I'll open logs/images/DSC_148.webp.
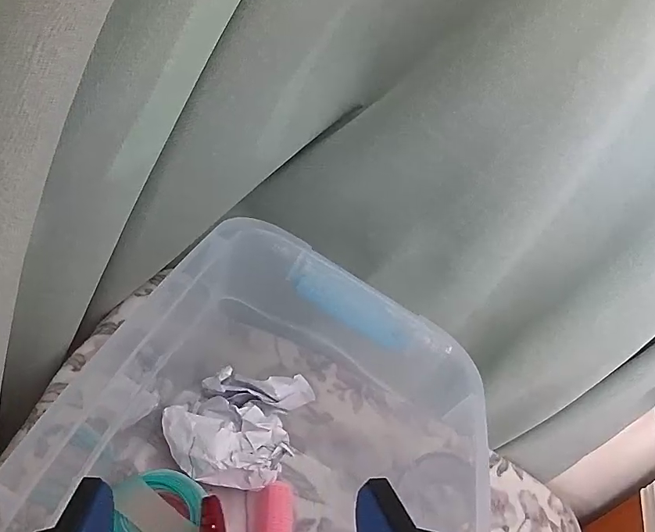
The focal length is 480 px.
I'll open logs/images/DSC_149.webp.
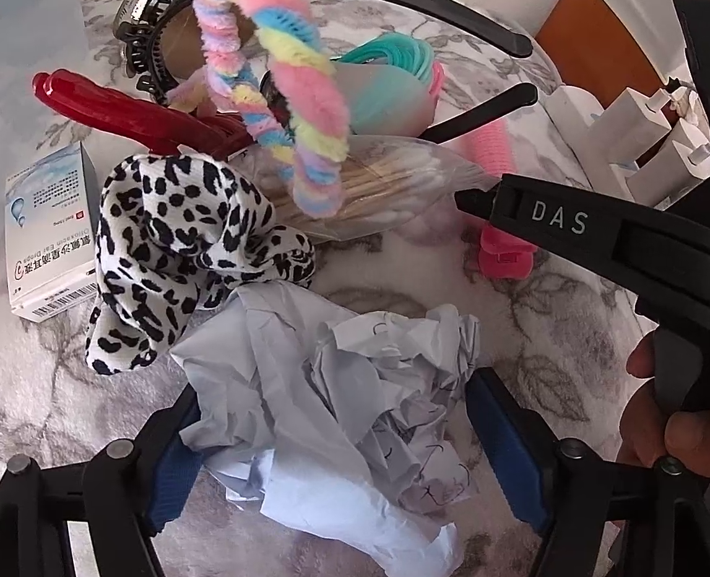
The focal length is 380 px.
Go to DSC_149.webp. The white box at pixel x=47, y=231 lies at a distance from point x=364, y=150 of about 12.8cm.
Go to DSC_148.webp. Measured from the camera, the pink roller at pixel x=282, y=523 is 30.9cm away.
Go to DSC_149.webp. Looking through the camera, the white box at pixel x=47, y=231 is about 11.4cm away.
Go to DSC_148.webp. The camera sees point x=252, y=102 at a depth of 31.3cm.
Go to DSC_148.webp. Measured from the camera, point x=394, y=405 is 35.9cm away.
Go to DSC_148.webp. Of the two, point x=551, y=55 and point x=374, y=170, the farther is point x=374, y=170.
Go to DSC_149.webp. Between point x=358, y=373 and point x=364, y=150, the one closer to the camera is point x=358, y=373.
